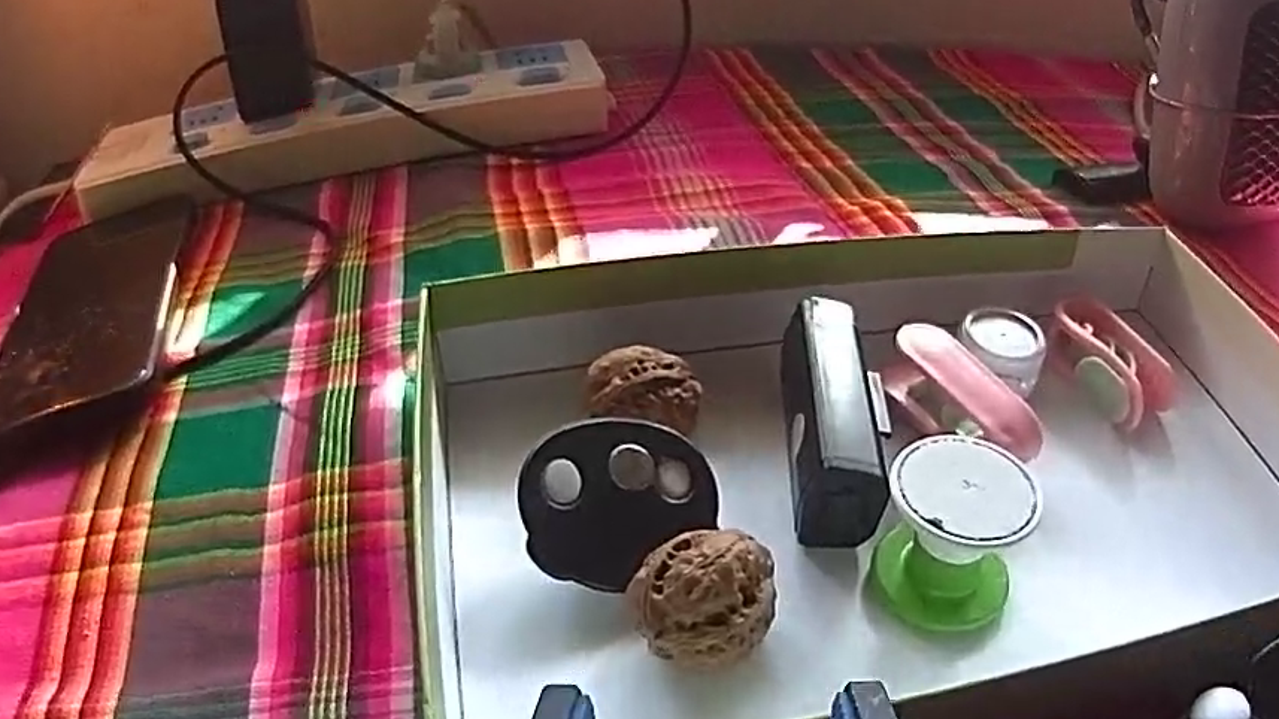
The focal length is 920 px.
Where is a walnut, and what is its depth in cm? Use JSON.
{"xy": [705, 591], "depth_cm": 17.7}
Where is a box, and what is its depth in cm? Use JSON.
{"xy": [1194, 536], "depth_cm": 22.6}
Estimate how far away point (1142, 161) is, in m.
0.375
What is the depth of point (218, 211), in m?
0.354
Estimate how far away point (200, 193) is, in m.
0.351
